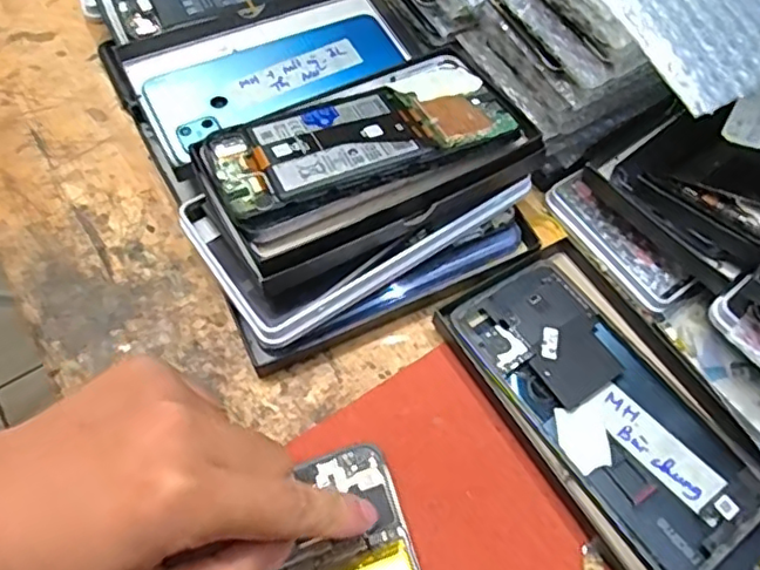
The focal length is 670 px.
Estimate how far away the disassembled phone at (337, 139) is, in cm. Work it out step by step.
Opposite edges: (215, 193), (495, 93)
Physical size across the line of sight ≈ 16.2 cm
Size in the image = √((495 − 215)² + (193 − 93)²) = 297 px
Depth = focal length × physical size ÷ size in the image = 670 × 16.2 ÷ 297 = 36.5 cm
